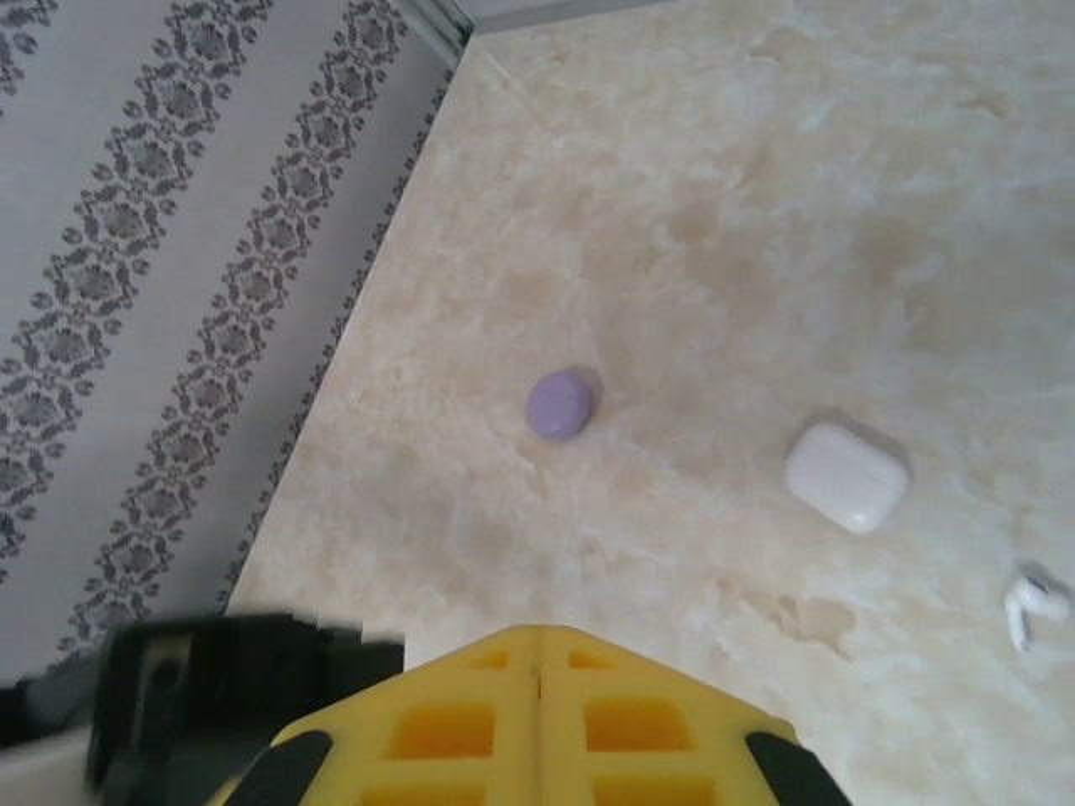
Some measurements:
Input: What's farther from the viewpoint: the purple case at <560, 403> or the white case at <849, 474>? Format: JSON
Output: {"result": "purple case"}
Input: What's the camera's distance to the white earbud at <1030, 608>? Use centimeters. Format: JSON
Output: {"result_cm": 29.3}
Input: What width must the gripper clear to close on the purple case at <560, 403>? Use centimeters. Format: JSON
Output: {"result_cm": 4.9}
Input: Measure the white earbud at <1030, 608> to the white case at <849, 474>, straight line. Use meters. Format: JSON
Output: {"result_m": 0.095}
